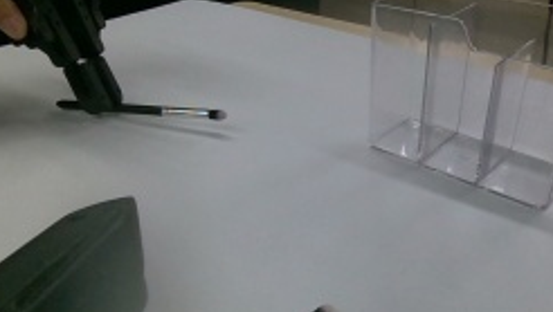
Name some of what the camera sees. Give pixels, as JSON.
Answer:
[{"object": "clear three-compartment box", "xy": [484, 93]}]

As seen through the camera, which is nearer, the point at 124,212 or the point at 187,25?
the point at 124,212

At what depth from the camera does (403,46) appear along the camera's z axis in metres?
0.29

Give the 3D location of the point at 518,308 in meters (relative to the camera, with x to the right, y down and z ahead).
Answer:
(0.110, 0.070, 0.208)

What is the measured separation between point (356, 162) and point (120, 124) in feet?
0.63

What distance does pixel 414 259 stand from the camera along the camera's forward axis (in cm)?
24.3

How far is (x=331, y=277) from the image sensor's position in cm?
23.7

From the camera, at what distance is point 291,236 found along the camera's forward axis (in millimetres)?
267

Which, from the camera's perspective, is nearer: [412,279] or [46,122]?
[412,279]

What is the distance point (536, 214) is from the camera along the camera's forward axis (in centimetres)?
26.5

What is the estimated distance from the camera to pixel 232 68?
49.0 cm

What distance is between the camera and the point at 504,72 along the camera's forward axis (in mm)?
248

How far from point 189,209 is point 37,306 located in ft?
0.77

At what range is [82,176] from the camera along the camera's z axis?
33.7cm

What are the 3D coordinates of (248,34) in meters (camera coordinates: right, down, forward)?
(-0.030, -0.140, 0.580)

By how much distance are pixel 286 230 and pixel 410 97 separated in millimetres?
113

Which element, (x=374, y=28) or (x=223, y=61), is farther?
(x=223, y=61)

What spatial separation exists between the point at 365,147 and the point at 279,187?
0.245 ft
